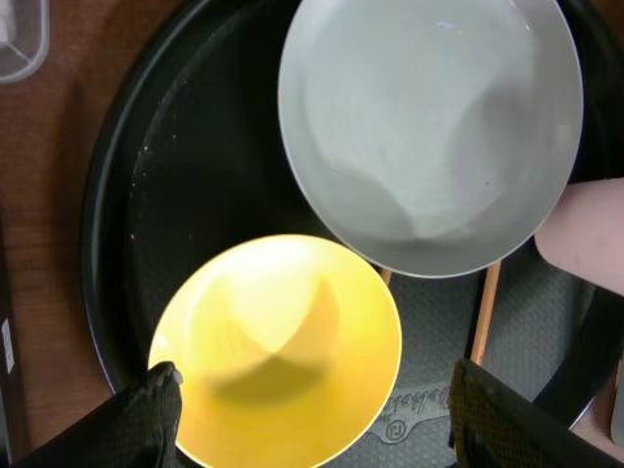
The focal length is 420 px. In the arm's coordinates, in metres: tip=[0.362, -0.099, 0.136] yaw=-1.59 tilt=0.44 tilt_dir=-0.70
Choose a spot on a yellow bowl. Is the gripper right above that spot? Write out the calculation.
Yellow bowl: pixel (278, 332)
Spot straight below the gripper: (243, 272)
Gap right in the picture ≈ 0.021 m
Gap up in the picture ≈ -0.038 m
Picture right, in the arm's axes = (cos(yaw), sin(yaw)) = (cos(-1.59), sin(-1.59)) = (-0.019, -1.000)
Picture up, in the arm's axes = (-sin(yaw), cos(yaw)) = (1.000, -0.019)
Move = gap right · picture right + gap up · picture up = 0.021 · (-0.019, -1.000) + (-0.038) · (1.000, -0.019) = (-0.038, -0.020) m
Target = tip + move = (0.362, -0.099) + (-0.038, -0.020) = (0.324, -0.119) m
Distance to move = √((-0.038)² + (-0.020)²) = 0.043 m
Lined up (within 0.02 m)? 0.043 ≥ 0.02, so no
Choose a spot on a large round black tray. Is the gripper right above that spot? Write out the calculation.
Large round black tray: pixel (191, 189)
Spot straight below the gripper: (243, 272)
Gap right in the picture ≈ -0.025 m
Gap up in the picture ≈ 0.043 m
Picture right, in the arm's axes = (cos(yaw), sin(yaw)) = (cos(-1.59), sin(-1.59)) = (-0.019, -1.000)
Picture up, in the arm's axes = (-sin(yaw), cos(yaw)) = (1.000, -0.019)
Move = gap right · picture right + gap up · picture up = -0.025 · (-0.019, -1.000) + 0.043 · (1.000, -0.019) = (0.043, 0.024) m
Target = tip + move = (0.362, -0.099) + (0.043, 0.024) = (0.405, -0.075) m
Distance to move = √(0.043² + 0.024²) = 0.049 m
Lined up (within 0.02 m)? 0.049 ≥ 0.02, so no
